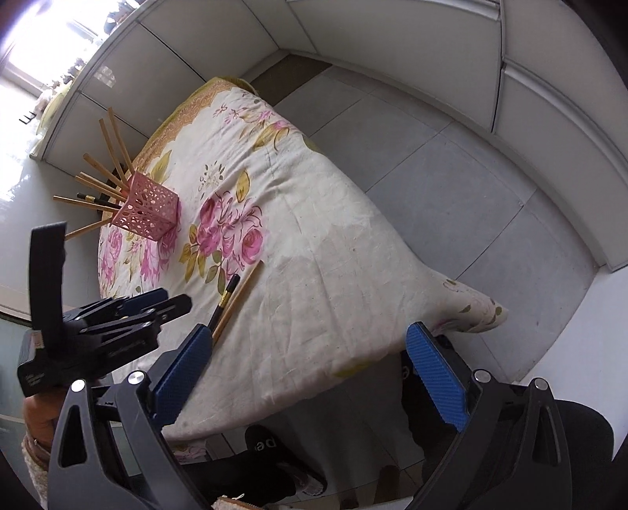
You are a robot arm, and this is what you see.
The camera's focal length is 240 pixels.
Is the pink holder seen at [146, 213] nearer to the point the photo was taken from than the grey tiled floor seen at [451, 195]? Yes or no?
Yes.
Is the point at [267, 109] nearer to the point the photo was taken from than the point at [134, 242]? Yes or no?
Yes.
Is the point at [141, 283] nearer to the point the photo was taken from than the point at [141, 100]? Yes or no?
Yes.
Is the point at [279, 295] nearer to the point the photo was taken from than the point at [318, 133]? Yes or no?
Yes.
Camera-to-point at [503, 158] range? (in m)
0.428m.
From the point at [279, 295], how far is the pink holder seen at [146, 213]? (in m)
0.259m.
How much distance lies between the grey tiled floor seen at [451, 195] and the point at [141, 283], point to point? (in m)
0.676m.
